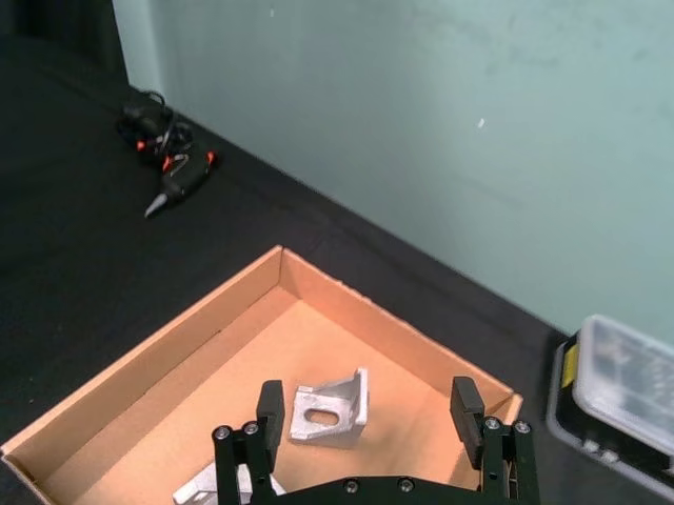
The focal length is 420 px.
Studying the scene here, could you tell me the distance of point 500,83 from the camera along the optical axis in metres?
0.549

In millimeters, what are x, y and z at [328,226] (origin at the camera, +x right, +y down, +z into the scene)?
(-8, -26, 413)

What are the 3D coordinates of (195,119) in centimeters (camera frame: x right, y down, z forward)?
(-33.0, -31.4, 96.8)

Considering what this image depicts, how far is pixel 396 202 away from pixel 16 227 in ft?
1.823

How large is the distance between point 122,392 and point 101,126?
13.94 inches

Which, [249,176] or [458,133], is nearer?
[249,176]

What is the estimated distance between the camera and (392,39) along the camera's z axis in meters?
0.605

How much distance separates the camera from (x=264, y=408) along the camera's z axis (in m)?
0.146

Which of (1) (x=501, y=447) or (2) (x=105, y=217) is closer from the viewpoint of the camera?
(1) (x=501, y=447)

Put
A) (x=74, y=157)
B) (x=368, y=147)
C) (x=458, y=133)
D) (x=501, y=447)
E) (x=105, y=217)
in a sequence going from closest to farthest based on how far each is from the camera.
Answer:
(x=501, y=447) < (x=105, y=217) < (x=74, y=157) < (x=458, y=133) < (x=368, y=147)

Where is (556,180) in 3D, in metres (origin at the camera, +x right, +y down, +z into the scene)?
(0.303, -0.100, 0.567)

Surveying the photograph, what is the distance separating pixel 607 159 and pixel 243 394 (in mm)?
519

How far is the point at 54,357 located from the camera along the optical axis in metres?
0.265

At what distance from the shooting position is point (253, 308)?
322mm

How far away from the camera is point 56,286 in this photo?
0.999ft

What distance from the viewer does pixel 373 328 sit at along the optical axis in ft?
1.008

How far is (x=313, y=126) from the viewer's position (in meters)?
0.772

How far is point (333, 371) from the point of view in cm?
29.6

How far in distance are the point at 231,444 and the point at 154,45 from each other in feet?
3.317

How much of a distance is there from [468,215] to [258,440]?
60.3cm

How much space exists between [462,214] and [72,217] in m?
0.542

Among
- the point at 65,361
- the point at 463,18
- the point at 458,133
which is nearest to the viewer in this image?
the point at 65,361

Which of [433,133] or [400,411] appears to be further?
[433,133]
